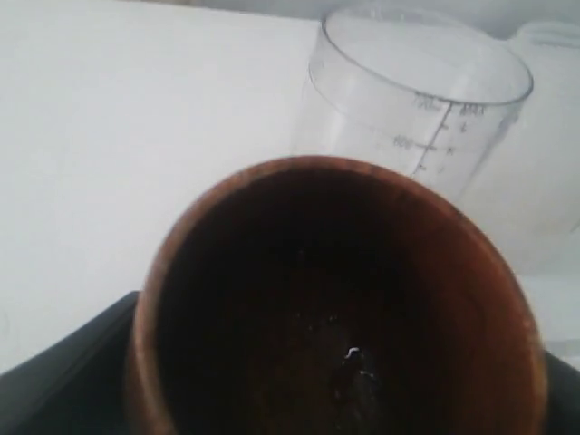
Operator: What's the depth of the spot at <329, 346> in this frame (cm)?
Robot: About 13.0 centimetres.
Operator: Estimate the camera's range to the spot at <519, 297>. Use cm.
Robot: About 8.2 centimetres.
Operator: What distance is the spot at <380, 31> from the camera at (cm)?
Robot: About 20.4 centimetres.
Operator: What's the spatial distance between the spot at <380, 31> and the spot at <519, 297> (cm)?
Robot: About 15.4 centimetres.
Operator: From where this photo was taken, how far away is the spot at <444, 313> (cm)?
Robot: About 9.8 centimetres.
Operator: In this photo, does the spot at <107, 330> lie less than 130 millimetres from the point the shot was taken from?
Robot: Yes.
